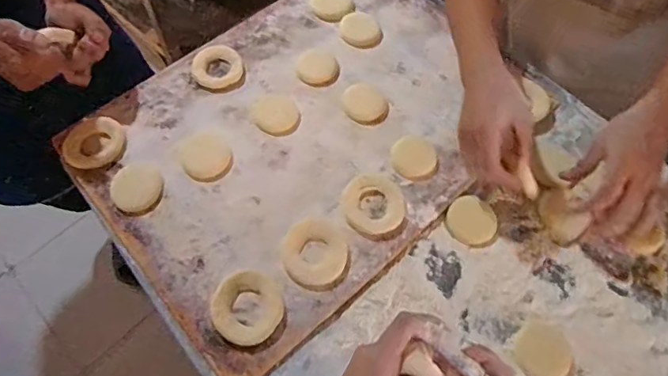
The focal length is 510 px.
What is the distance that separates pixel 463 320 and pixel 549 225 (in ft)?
0.588

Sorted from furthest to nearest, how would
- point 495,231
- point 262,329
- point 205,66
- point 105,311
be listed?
1. point 105,311
2. point 205,66
3. point 495,231
4. point 262,329

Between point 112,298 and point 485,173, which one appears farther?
point 112,298

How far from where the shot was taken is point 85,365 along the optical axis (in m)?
1.592

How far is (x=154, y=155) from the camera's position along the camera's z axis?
2.270 ft

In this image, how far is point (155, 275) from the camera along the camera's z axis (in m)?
0.613

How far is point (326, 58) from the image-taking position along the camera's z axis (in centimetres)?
77.1

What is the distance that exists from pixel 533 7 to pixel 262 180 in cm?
48.9

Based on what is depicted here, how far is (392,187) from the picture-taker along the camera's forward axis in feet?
2.206

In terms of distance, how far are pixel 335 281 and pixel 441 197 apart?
7.03 inches

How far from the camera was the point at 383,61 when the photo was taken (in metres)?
0.768

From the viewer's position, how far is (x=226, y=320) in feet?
1.930

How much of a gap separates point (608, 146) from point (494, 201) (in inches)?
6.04

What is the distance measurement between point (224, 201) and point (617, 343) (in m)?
0.498

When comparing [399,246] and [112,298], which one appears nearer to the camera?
[399,246]

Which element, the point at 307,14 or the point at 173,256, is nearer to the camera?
the point at 173,256

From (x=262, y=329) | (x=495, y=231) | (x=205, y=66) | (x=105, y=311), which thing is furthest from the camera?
(x=105, y=311)

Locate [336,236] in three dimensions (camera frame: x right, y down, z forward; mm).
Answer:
(3, 58, 644)

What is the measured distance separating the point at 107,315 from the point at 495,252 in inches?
54.37

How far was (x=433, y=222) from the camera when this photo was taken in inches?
26.04

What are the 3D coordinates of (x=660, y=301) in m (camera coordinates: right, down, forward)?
(0.393, 0.135, 0.630)

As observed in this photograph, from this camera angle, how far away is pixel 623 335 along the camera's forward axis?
2.004ft

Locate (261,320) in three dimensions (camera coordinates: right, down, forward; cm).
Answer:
(-8.3, 15.0, 59.5)
